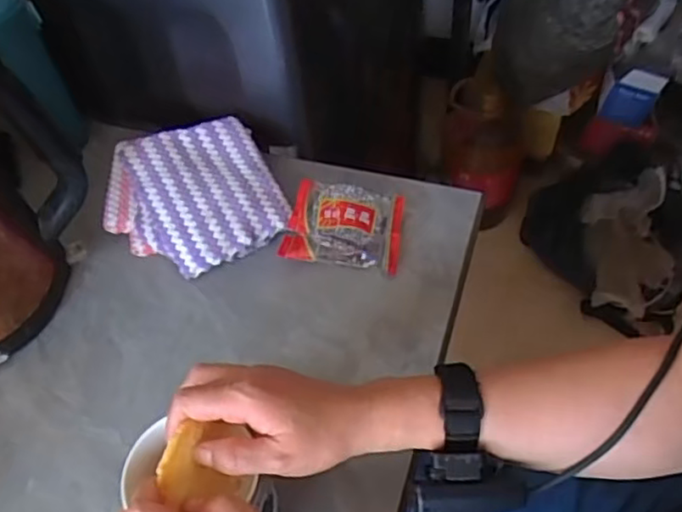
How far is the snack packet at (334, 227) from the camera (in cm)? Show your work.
Edge pixels: (288, 221), (401, 240)
Physical size ≈ 11.0 cm
Size in the image = √((401 - 288)² + (240 - 221)²) = 115 px
Focal length ≈ 650 px
Distance from the camera = focal length × physical size / size in the image = 650 × 11.0 / 115 = 62.2 cm
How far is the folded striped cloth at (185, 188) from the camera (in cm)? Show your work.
Edge pixels: (103, 207), (290, 207)
Physical size ≈ 18.3 cm
Size in the image = 290 - 103 = 187 px
Distance from the camera = focal length × physical size / size in the image = 650 × 18.3 / 187 = 63.6 cm
